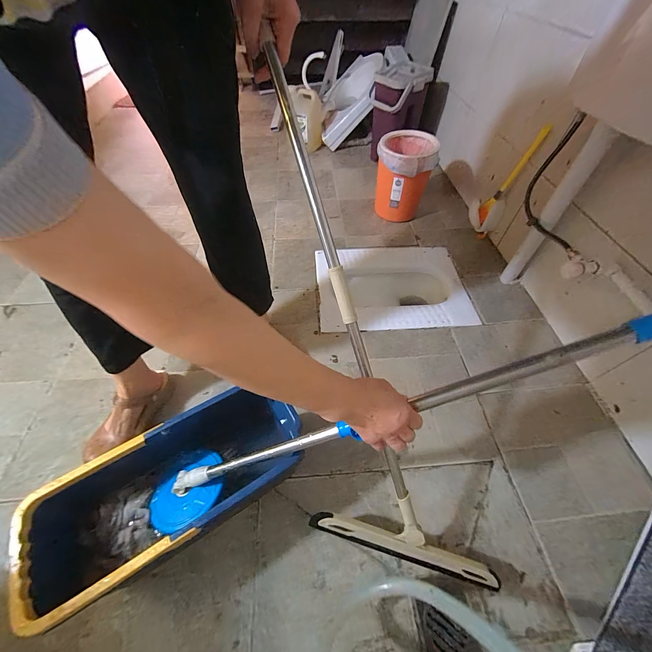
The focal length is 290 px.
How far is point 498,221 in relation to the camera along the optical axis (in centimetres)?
113.2

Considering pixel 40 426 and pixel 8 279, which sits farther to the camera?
pixel 8 279

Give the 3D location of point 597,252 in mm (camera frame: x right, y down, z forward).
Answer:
(713, -193, 759)

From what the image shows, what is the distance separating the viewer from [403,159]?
101.8 cm

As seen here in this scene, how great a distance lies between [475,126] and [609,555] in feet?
4.72

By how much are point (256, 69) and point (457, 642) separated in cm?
101.5

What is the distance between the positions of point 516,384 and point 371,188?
1241mm

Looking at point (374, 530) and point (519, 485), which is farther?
point (519, 485)

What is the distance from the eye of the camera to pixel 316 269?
3.541 feet

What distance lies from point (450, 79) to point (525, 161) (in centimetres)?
73.2

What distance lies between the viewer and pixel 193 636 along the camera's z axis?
0.52 meters

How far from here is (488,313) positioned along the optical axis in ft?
3.18

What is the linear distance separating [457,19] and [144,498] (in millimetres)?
2037

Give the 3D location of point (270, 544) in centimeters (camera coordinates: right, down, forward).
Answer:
(-11.4, 45.1, 59.5)

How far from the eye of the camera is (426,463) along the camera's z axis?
0.70 m

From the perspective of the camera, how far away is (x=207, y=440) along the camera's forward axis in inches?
25.45

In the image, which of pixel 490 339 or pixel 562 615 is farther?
pixel 490 339

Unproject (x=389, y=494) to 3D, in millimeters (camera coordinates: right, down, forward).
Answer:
(146, 388, 663)

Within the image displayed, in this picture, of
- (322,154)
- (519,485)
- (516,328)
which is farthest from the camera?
(322,154)

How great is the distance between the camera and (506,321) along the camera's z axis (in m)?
0.95

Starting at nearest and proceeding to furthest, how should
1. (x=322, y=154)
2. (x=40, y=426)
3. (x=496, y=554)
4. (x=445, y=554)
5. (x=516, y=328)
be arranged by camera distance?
(x=445, y=554) < (x=496, y=554) < (x=40, y=426) < (x=516, y=328) < (x=322, y=154)

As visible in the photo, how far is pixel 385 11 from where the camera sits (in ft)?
5.11

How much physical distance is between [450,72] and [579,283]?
1178 millimetres
